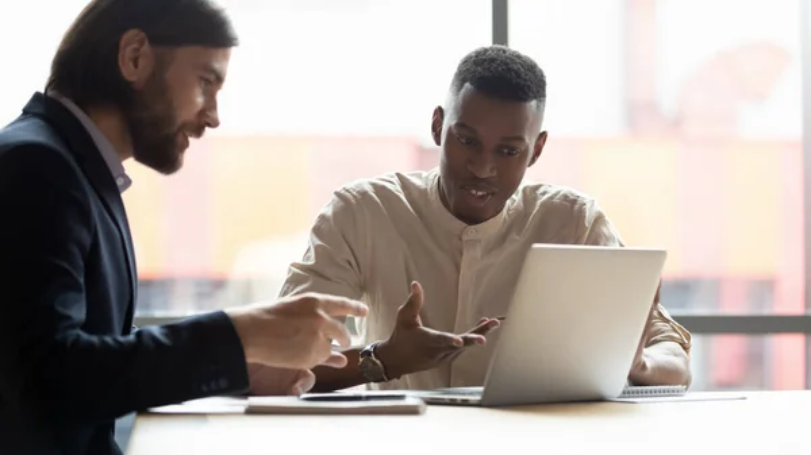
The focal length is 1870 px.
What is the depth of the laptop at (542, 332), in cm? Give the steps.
Opposite edges: (407, 392), (665, 251)
True size ≈ 27.3 cm
Size in pixels = √((665 − 407)² + (392 − 251)²) = 294 px
Distance = focal length × true size / size in pixels = 1870 × 27.3 / 294 = 173.6 cm
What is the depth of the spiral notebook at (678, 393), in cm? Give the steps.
Opposite edges: (610, 400), (745, 399)
True size ≈ 13.9 cm
Size in pixels = √((745 − 610)² + (400 − 399)²) = 135 px
Distance = focal length × true size / size in pixels = 1870 × 13.9 / 135 = 192.5 cm
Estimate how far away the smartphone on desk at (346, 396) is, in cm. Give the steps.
Opposite edges: (299, 397), (406, 397)
True size ≈ 10.1 cm
Size in pixels = 406 − 299 = 107 px
Distance = focal length × true size / size in pixels = 1870 × 10.1 / 107 = 176.5 cm
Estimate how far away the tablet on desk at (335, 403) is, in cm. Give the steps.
Opposite edges: (246, 403), (425, 403)
True size ≈ 16.1 cm
Size in pixels = 425 − 246 = 179 px
Distance = focal length × true size / size in pixels = 1870 × 16.1 / 179 = 168.2 cm
